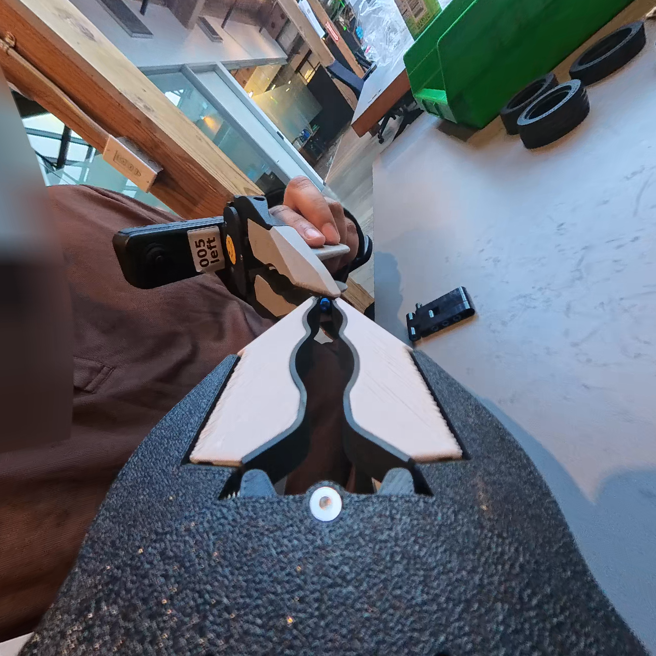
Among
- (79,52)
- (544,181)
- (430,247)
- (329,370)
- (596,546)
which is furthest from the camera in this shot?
(79,52)

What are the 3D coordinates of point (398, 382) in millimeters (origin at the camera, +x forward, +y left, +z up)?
(84, -22, -17)

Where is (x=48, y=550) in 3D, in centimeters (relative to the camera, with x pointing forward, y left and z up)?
(18.3, 18.5, -14.7)

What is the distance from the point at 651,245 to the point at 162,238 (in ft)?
0.960

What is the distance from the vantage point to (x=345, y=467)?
0.904 feet

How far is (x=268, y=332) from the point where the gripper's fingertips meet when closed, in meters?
0.054

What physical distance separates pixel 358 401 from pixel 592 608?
0.053 meters

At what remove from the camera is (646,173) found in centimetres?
15.3

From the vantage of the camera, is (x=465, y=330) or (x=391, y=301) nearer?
(x=465, y=330)

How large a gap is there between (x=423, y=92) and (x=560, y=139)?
0.920 feet

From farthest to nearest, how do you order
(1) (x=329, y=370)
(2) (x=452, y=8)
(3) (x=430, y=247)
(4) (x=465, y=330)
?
1. (2) (x=452, y=8)
2. (1) (x=329, y=370)
3. (3) (x=430, y=247)
4. (4) (x=465, y=330)

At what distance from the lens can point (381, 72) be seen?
871mm

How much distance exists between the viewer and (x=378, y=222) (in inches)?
15.09

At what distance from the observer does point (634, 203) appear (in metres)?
0.148

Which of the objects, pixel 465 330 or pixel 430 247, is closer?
pixel 465 330

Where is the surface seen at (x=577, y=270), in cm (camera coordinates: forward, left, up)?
(14.9, -13.5, 3.1)

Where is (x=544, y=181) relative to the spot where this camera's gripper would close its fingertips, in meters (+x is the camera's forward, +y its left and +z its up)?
(0.052, -0.161, 0.095)

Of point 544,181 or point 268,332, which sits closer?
point 268,332

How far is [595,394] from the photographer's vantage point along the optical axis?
0.114 m

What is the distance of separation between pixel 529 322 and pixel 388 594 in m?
0.157

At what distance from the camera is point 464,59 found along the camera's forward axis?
27.8 centimetres

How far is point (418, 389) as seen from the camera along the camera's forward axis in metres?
0.082

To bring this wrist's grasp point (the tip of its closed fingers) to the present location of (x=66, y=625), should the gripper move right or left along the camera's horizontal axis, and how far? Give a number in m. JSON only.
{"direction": "left", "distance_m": 0.038}

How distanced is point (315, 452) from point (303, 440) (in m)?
0.216

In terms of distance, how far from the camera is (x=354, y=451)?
7.4 cm

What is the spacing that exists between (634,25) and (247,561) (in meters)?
0.402

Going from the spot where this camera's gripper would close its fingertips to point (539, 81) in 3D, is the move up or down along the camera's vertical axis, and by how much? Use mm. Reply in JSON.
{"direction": "up", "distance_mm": 211}
